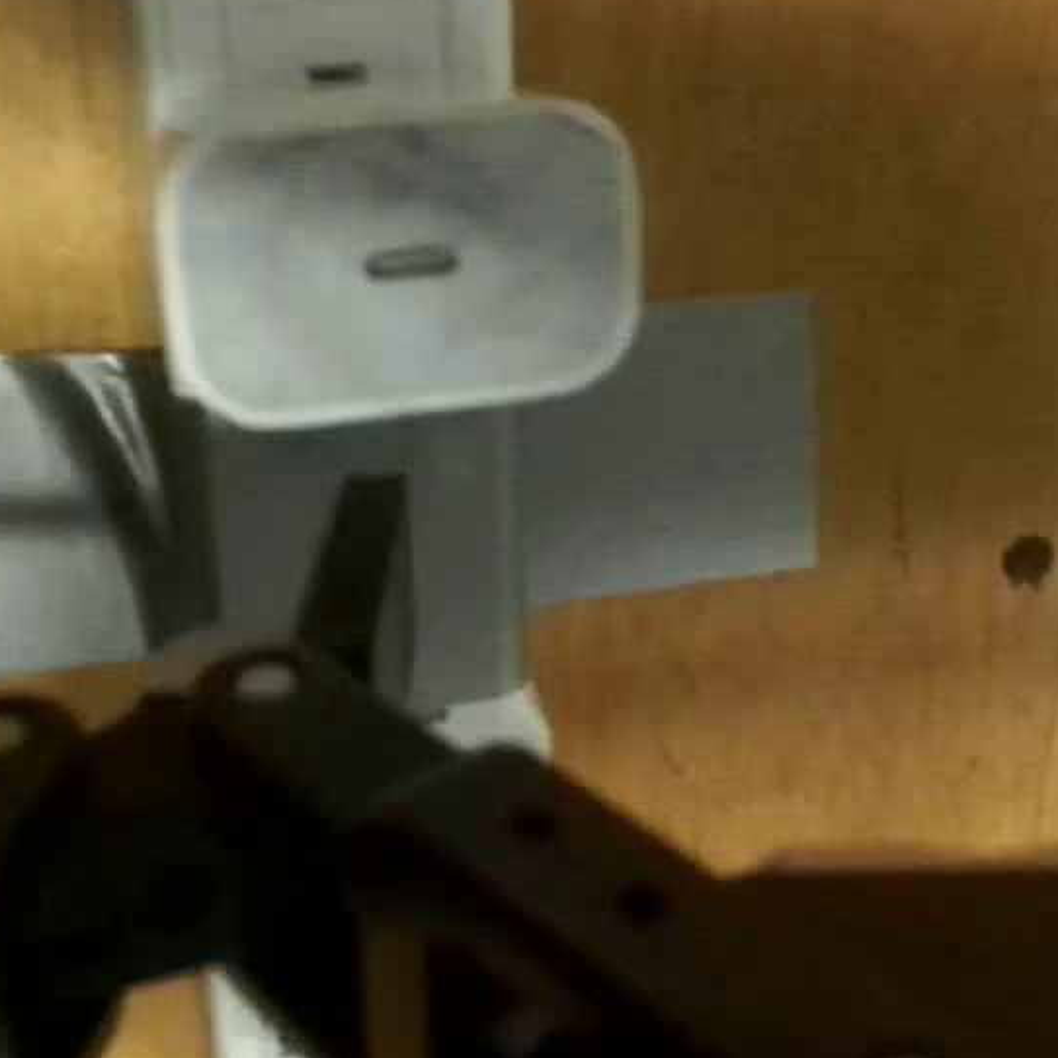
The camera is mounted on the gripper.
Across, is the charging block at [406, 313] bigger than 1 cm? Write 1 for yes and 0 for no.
1
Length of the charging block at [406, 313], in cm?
around 4.6 cm
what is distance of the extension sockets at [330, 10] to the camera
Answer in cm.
around 16.4 cm
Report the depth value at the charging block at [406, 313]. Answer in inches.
around 5.4 in
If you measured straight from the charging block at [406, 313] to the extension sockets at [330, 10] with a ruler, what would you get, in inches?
around 1.9 in
